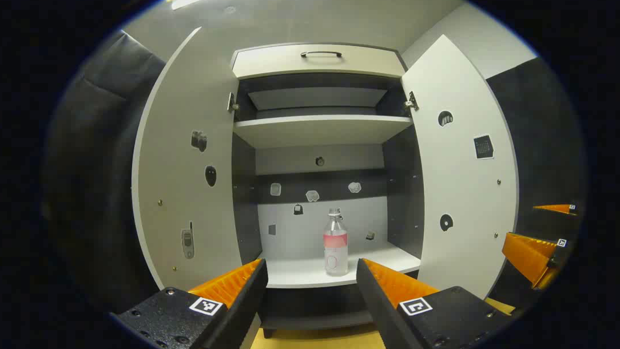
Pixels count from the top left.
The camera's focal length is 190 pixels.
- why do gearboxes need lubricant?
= It cuts friction and wear between the gear teeth and helps carry heat away.
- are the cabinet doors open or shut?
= Both doors are swung wide open.
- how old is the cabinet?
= Can't tell from the photo.
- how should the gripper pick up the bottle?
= Grip it gently around the middle of the body and lift it straight up so it doesn't tip or get crushed.
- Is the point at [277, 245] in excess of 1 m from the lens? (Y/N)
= N
